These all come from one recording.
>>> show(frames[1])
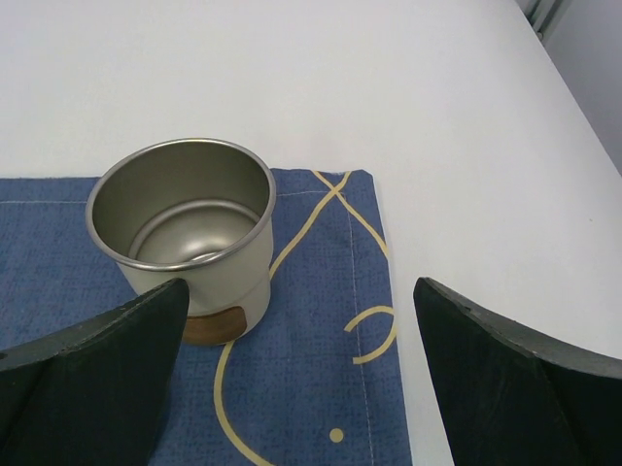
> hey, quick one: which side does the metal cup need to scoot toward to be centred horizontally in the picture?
right
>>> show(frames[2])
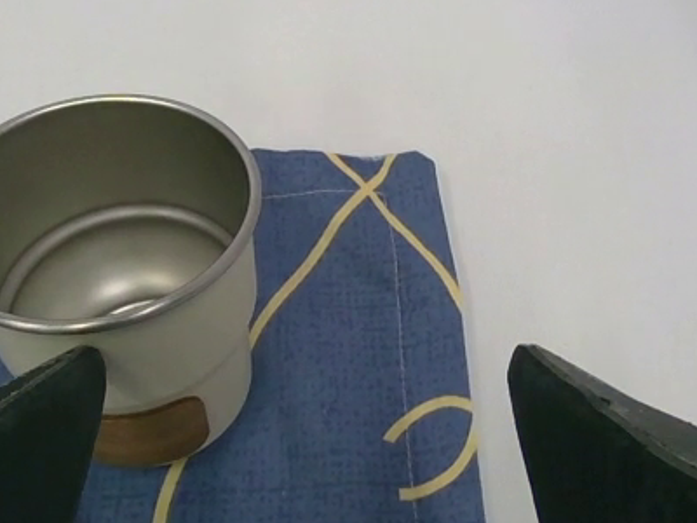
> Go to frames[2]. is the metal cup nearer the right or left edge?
left
